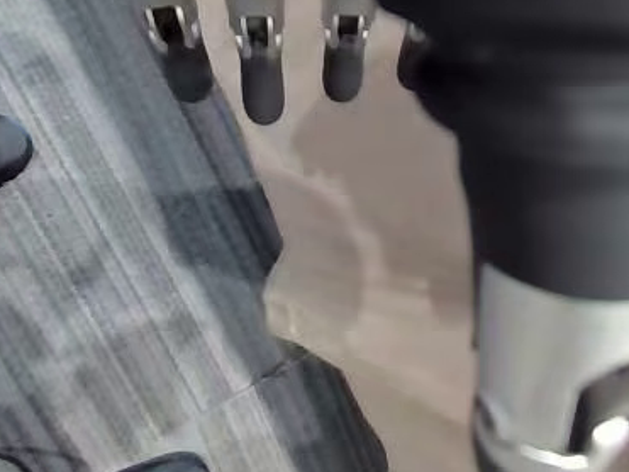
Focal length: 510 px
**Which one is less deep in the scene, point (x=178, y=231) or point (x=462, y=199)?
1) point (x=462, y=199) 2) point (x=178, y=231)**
1)

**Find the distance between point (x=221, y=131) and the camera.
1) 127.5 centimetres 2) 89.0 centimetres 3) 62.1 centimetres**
3)

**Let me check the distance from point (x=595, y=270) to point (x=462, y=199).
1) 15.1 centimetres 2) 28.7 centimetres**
1)

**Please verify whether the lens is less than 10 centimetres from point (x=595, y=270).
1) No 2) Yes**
2)

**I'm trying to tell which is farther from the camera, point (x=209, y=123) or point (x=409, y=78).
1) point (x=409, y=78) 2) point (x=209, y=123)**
2)

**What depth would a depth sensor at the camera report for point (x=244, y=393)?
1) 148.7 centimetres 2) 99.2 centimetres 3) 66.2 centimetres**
3)

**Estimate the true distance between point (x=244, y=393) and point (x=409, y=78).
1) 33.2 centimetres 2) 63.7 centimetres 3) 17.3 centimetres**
2)

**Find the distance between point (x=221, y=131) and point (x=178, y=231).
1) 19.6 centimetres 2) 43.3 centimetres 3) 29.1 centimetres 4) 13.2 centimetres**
4)

